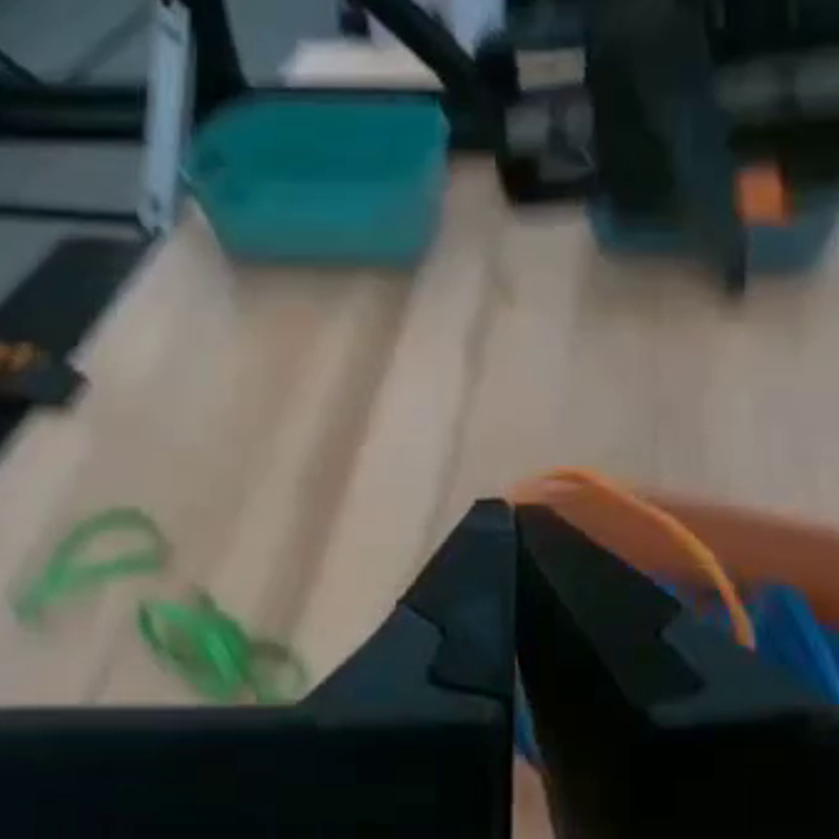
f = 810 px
1. Is the teal basket near <317, 170> small enough across to fit a 30 cm opening?
Yes.
2. distance from camera to the teal basket near <317, 170>?
In this image, the depth of the teal basket near <317, 170> is roughly 55.2 cm.
